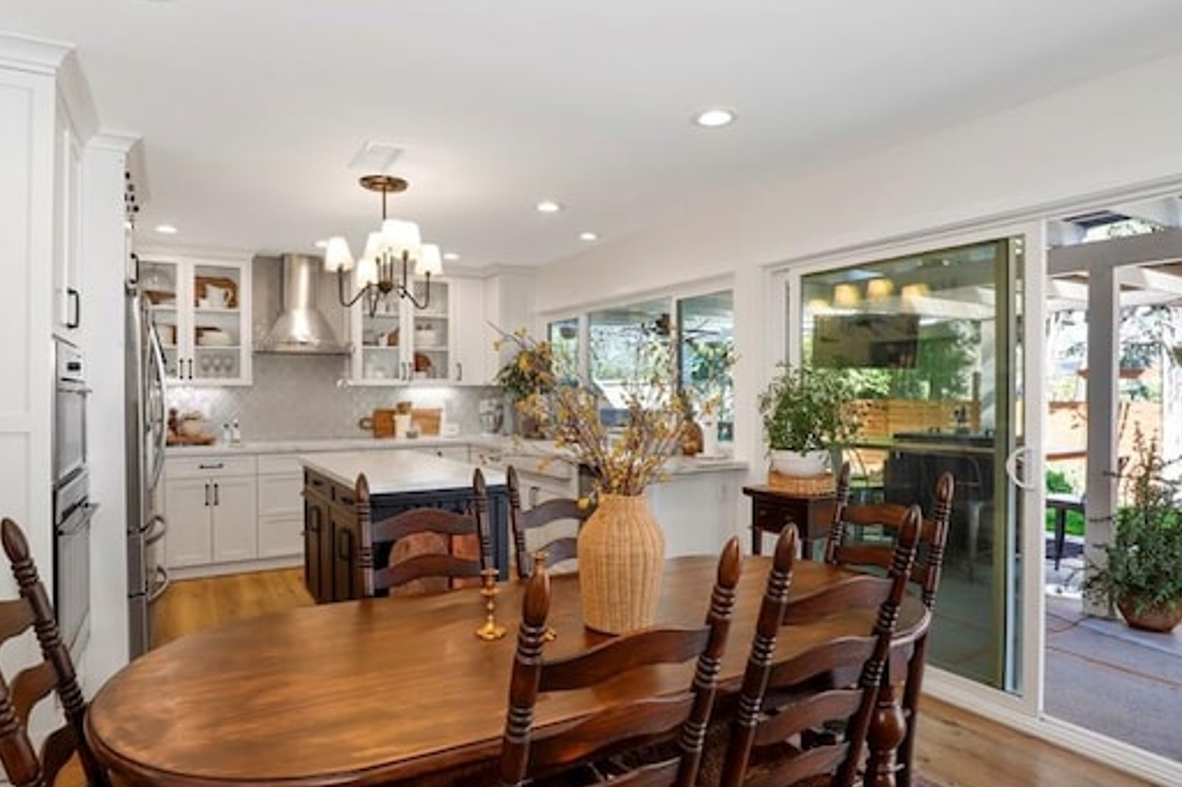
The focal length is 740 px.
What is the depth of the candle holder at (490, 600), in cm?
179.8
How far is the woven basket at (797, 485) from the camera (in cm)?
354.1
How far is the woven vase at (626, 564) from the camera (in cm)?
174.8
